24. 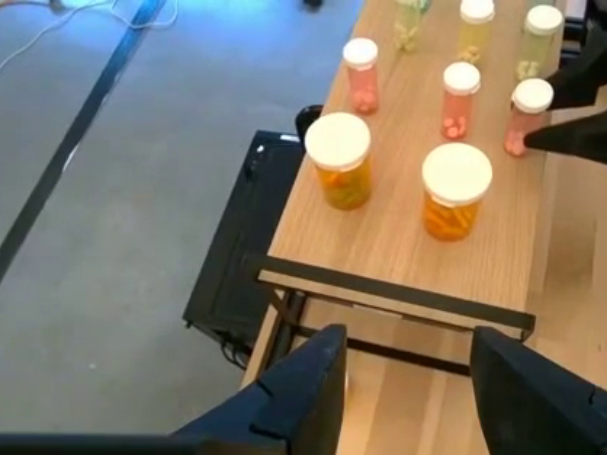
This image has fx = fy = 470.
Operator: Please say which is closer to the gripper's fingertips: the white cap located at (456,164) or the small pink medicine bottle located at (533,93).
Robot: the white cap
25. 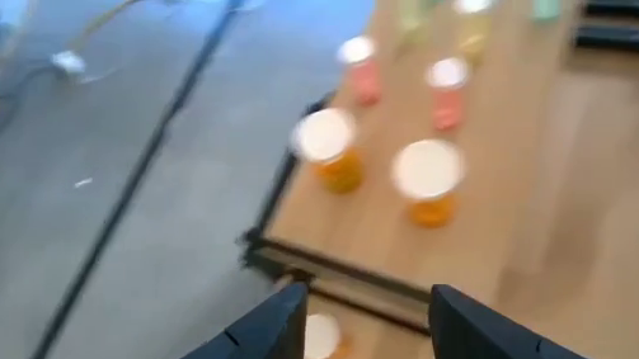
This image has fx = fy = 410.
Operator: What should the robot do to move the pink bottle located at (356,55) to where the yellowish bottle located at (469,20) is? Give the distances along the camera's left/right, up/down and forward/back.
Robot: 9.9 cm to the right, 2.9 cm up and 0.4 cm back
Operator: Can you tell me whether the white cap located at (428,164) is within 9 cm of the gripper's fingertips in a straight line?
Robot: no
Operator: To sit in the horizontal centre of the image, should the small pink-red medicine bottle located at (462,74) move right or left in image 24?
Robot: left
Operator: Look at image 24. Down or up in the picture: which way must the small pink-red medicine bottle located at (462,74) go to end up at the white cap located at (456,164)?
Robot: down
